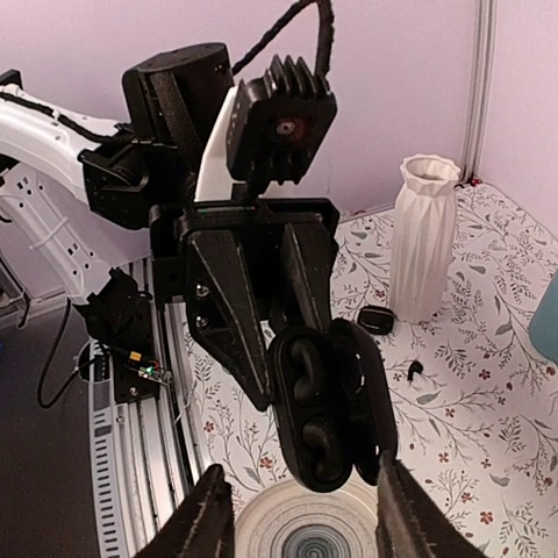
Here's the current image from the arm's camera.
Question: Would swinging the camera left bring the white vase at 423,237 closer to the middle of the image?
a. yes
b. no
Answer: b

Question: To grab the white vase at 423,237, should the gripper head right or left in the camera's view?
a. right
b. left
Answer: a

